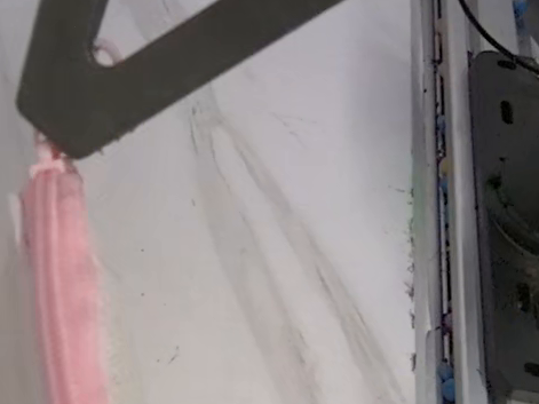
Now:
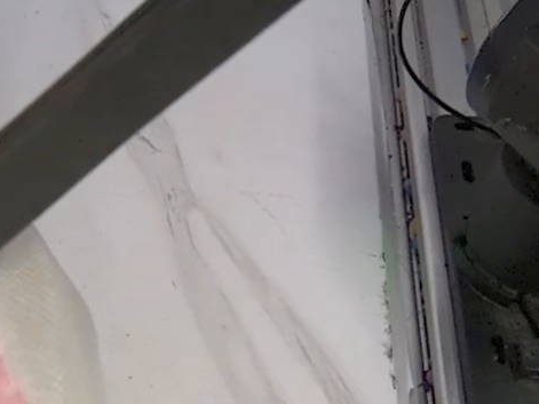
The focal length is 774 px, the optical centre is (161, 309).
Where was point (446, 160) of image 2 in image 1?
[485, 99]
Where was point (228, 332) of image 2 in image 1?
[246, 256]
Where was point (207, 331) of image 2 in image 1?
[225, 253]
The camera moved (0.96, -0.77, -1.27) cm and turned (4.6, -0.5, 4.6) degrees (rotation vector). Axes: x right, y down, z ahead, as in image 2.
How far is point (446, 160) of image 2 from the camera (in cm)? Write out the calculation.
Same point in image 1: (485, 99)
Lens distortion: small, but non-square pixels can throw off triangulation
Depth ≈ 43.9 cm
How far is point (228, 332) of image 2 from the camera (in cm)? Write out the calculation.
Same point in image 1: (246, 256)
Lens distortion: small
Without the rotation = (246, 256) rotated by (-4.6, 0.5, -4.6) degrees = (251, 311)
Parallax in x = 251 - 228 = 23 px
Pixels from centre = 251 - 161 = 90 px
Depth = (focal length × move right - pixels from centre × move ahead) / parallax = (774 × 0.96 - 90 × (-1.27)) / 23 = (743.04 - (-114.3)) / 23 = 857.34 / 23 = 37.3 cm
